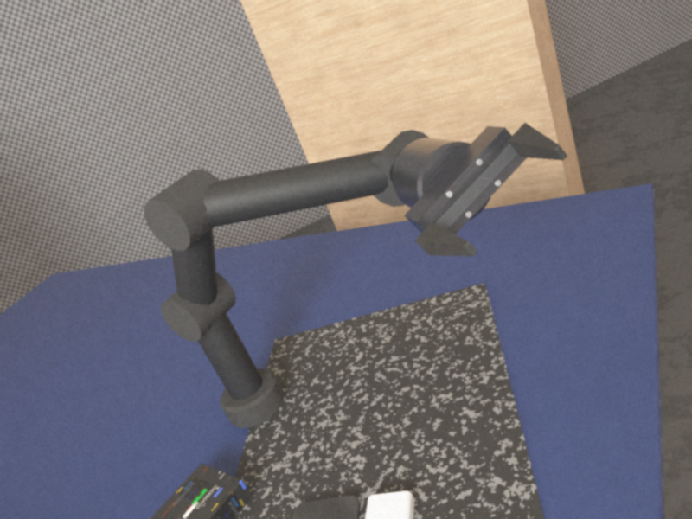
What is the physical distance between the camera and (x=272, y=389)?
0.744m

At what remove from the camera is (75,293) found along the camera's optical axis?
141.9 centimetres

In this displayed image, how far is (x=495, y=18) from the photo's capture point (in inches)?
58.61

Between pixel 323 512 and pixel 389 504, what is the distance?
0.071 m

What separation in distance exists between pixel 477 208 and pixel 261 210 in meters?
0.226

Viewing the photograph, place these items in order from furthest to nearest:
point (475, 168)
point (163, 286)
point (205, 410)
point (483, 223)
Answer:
point (163, 286) > point (483, 223) > point (205, 410) > point (475, 168)

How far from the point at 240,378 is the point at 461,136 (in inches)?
46.07

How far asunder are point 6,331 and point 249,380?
0.908 meters

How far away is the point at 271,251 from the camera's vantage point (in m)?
1.210

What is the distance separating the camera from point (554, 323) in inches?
28.04

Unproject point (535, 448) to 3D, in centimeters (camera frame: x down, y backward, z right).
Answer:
(17.8, -57.0, 17.8)

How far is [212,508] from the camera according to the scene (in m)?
0.613

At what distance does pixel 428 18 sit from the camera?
5.079 ft

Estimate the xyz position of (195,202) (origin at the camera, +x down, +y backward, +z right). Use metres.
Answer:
(-0.055, -0.582, -0.145)

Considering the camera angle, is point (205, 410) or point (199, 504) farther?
point (205, 410)

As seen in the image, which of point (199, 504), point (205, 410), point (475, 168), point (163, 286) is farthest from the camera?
point (163, 286)

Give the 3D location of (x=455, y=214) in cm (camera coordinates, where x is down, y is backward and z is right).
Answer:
(-3.5, -47.1, 8.5)

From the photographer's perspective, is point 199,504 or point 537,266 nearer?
point 199,504

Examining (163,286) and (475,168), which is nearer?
(475,168)

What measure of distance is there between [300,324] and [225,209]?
14.31 inches

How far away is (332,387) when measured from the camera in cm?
75.7

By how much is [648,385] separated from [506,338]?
17.1 cm

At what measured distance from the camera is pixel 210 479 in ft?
2.135
